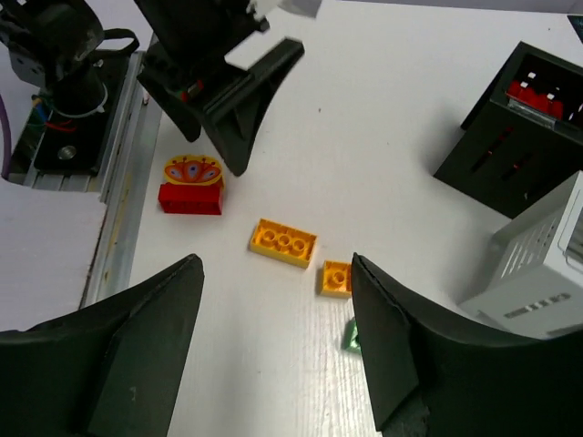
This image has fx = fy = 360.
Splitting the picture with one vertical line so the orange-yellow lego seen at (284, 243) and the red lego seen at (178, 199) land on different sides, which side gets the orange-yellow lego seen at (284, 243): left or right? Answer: right
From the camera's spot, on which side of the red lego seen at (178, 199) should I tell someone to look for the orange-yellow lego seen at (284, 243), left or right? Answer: right
